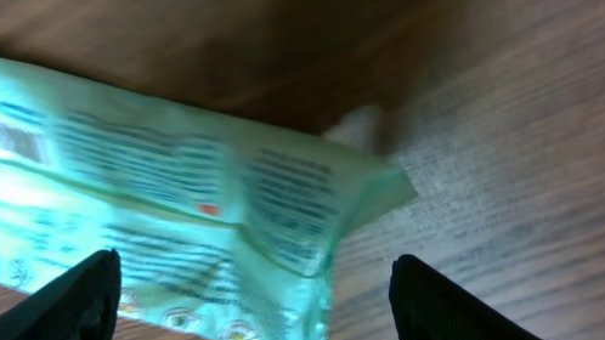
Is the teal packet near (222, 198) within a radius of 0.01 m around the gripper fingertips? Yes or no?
No
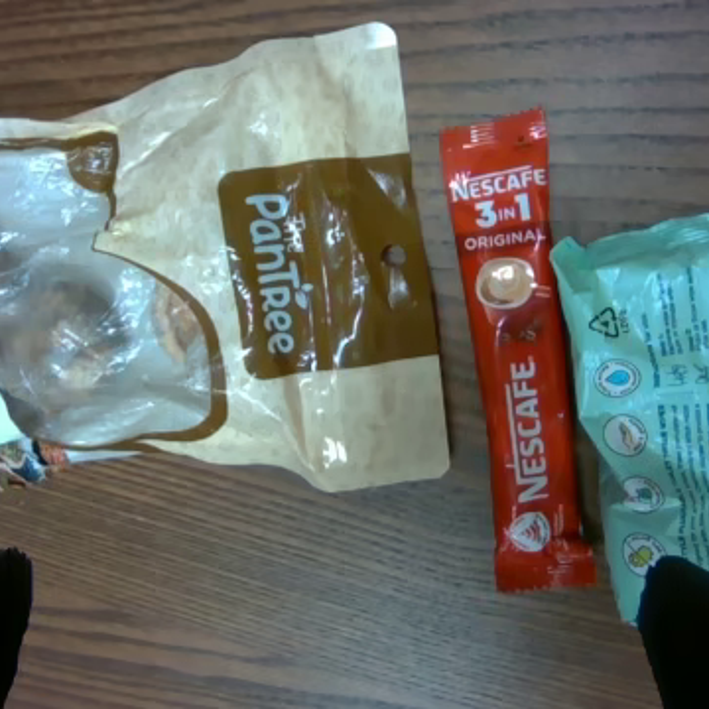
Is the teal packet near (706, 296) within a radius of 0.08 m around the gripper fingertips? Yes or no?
No
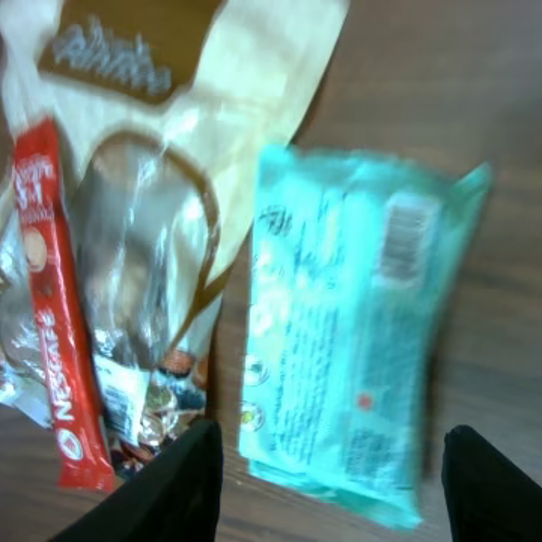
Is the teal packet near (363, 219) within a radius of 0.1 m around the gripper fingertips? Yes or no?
Yes
